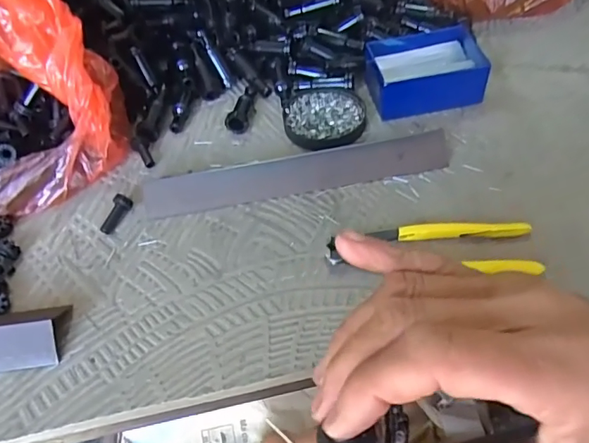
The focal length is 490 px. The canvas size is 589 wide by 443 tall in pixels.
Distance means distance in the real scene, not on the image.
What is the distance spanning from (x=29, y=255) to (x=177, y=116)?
0.664 feet

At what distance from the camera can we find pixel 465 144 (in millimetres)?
483

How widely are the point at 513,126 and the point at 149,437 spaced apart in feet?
3.122

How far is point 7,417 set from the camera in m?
0.350

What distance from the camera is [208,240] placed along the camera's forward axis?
43.5cm

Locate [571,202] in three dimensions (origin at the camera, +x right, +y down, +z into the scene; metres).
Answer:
(0.238, -0.016, 0.421)

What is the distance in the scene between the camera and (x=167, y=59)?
556 mm

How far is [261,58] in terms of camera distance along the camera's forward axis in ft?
1.879

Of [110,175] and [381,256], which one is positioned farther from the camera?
[110,175]

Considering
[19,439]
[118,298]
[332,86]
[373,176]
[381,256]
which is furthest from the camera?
[332,86]

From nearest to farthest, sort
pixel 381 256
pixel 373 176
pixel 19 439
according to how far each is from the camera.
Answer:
1. pixel 381 256
2. pixel 19 439
3. pixel 373 176

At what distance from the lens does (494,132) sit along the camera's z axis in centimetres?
49.2

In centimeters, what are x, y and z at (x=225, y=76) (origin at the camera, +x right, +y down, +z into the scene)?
(-8.0, -16.6, 56.0)

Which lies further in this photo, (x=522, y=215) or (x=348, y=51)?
(x=348, y=51)

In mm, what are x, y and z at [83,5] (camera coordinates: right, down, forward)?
(-250, -255, 580)

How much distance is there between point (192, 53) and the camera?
564mm

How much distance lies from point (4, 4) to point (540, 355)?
0.493m

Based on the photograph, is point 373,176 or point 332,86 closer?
point 373,176

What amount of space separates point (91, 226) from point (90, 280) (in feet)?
0.208

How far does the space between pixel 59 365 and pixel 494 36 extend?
590 millimetres

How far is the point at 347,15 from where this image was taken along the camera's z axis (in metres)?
0.579

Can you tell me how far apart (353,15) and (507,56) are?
0.186m

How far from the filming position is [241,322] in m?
0.380
